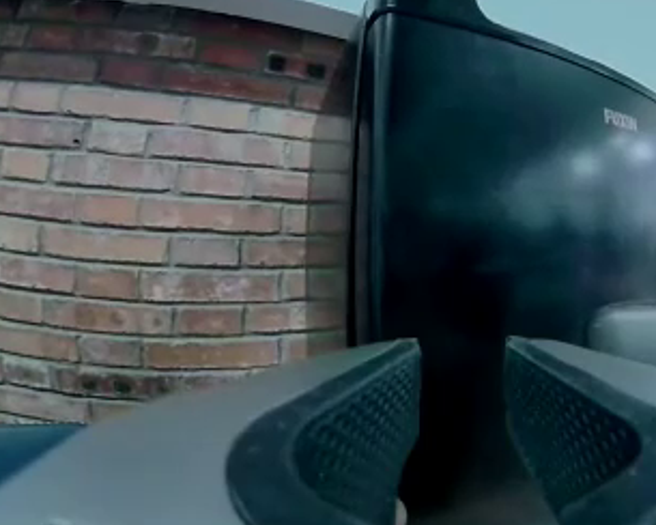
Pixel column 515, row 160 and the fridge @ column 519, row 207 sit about 3.0 cm from each other.
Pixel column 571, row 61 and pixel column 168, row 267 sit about 64.0 cm from each other.
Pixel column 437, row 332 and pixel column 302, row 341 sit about 49.5 cm from each other.
